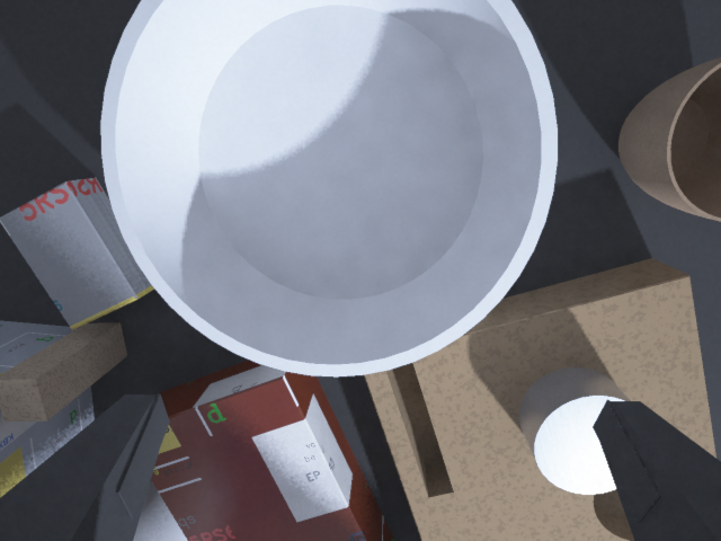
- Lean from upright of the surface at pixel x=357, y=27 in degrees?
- Roughly 90°.
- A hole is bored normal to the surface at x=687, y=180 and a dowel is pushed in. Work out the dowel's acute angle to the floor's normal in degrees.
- Roughly 70°.
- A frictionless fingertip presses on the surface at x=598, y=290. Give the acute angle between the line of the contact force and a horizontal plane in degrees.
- Roughly 0°.
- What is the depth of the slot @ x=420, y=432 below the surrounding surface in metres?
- Roughly 0.020 metres.
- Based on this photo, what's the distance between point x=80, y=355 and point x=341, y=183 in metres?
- Roughly 0.131 metres.
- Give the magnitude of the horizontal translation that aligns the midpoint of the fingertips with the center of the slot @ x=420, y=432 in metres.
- Roughly 0.059 metres.
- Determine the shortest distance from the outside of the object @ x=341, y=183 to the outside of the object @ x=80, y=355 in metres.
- Roughly 0.056 metres.
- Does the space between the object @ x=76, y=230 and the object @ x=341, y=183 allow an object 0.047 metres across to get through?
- No.
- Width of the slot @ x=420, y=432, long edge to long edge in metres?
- Roughly 0.012 metres.
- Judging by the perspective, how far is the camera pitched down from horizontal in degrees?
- Roughly 74°.
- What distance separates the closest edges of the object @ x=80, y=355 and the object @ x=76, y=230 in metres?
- Roughly 0.004 metres.
